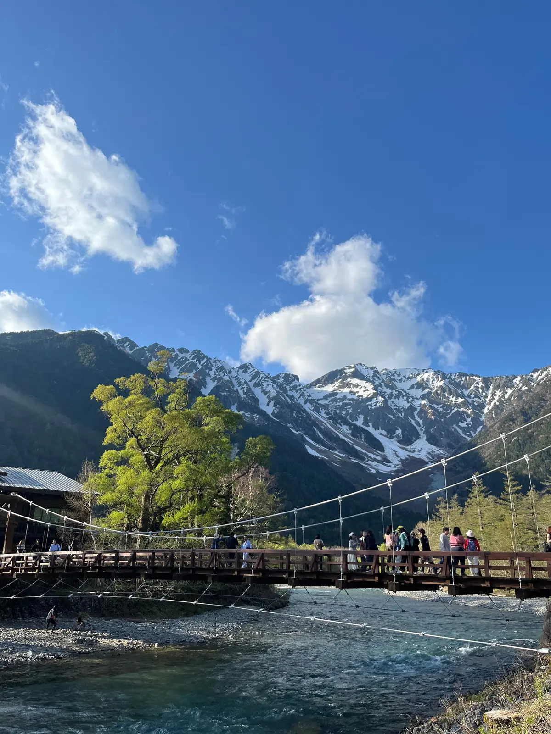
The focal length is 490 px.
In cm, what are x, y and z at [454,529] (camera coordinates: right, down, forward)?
(512, 466, 1400)

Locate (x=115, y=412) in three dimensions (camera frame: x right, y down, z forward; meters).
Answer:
(-8.59, 2.44, 26.33)

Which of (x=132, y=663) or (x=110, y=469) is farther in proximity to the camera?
(x=110, y=469)

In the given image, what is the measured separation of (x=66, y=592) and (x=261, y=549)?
49.8 feet

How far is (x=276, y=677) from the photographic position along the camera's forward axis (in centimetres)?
1641

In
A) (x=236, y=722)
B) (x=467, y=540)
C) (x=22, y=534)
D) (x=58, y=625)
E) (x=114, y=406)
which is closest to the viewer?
(x=236, y=722)

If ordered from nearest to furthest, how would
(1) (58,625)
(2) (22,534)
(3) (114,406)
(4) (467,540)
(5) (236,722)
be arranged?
(5) (236,722) < (4) (467,540) < (1) (58,625) < (3) (114,406) < (2) (22,534)

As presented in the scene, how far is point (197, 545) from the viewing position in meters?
30.2

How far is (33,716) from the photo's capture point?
12.6 m

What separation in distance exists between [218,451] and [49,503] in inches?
516

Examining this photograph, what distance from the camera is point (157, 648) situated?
20266 millimetres

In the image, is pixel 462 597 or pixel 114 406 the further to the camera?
pixel 462 597

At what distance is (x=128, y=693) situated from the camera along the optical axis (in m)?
14.6

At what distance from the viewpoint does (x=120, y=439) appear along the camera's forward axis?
27.6 m

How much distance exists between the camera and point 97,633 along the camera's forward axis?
2153 centimetres

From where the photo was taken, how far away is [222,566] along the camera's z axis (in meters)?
18.0

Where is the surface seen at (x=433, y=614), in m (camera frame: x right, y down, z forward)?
(9.71, 15.24, 30.02)

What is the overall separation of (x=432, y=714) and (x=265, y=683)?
221 inches

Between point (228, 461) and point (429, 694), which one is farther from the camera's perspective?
point (228, 461)

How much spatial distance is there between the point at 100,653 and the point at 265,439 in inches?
756

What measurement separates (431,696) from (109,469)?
1916cm

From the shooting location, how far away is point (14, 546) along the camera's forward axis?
30922 mm

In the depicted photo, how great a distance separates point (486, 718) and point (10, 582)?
2034 cm
